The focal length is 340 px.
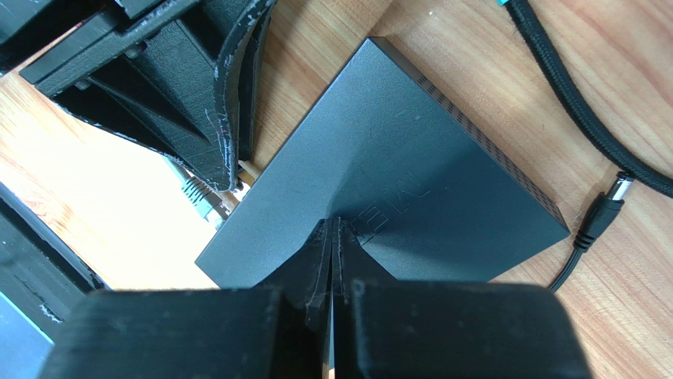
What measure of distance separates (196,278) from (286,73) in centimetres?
16.6

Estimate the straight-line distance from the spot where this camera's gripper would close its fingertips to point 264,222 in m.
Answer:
0.036

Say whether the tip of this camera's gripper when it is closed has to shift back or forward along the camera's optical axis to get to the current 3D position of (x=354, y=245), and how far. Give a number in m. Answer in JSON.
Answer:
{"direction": "back", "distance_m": 0.038}

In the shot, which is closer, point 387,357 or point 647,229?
point 387,357

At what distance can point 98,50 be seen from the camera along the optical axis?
9.6 centimetres

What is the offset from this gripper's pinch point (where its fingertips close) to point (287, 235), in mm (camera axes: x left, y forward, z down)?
(21, 14, 6)

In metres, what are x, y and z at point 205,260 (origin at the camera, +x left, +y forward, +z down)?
(0.072, 0.192, 0.041)

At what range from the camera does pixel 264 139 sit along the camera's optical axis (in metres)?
0.179

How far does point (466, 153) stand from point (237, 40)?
0.275 feet

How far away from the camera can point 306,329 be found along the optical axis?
0.163 feet

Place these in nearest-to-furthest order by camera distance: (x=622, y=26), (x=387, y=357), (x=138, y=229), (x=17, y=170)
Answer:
(x=387, y=357) < (x=622, y=26) < (x=138, y=229) < (x=17, y=170)

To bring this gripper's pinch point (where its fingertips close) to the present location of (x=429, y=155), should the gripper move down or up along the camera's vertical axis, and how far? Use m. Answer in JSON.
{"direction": "up", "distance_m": 0.029}

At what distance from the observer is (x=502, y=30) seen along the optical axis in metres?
0.123

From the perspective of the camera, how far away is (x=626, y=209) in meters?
0.130

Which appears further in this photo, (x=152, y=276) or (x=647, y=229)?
(x=152, y=276)

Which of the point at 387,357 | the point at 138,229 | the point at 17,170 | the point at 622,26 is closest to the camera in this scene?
the point at 387,357

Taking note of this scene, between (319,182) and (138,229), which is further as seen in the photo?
(138,229)

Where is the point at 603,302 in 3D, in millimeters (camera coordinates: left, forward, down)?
(-119, 147, 50)

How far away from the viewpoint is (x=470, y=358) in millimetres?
30

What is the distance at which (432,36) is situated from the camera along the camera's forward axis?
0.433 ft

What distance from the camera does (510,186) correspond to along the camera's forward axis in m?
0.120

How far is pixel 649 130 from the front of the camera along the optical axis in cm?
11.9

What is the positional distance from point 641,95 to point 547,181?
0.041 metres

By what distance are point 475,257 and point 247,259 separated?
0.366 feet

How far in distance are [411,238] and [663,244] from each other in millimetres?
96

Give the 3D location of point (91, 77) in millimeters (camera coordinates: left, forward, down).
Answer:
(77, 107, -35)
